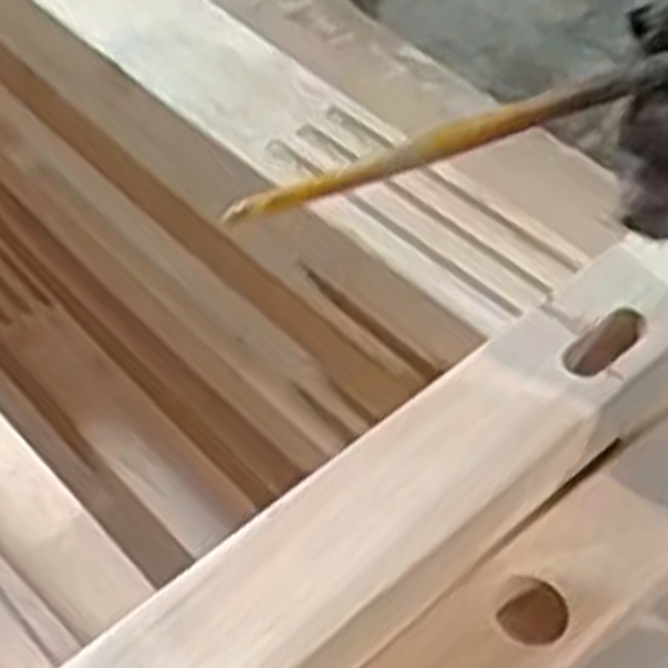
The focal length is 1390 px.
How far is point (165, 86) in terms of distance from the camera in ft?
1.327

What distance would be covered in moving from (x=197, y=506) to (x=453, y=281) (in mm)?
301

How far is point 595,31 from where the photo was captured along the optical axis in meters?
2.364

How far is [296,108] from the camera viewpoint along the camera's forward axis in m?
0.403

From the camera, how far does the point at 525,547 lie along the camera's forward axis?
0.344m

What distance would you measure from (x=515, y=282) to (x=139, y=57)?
137mm

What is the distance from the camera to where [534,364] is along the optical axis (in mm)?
338

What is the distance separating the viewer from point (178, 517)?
63.2 cm

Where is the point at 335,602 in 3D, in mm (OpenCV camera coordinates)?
(0, 56, 290)

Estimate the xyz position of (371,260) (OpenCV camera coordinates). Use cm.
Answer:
(1.0, -2.0, 36.8)

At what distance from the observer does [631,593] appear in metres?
0.341

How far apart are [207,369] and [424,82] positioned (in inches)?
23.94

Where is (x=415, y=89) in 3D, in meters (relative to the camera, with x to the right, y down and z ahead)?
(0.062, -0.188, 1.064)

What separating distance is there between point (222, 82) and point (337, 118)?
0.120 feet

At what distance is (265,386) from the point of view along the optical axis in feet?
1.599

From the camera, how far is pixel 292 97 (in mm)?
406
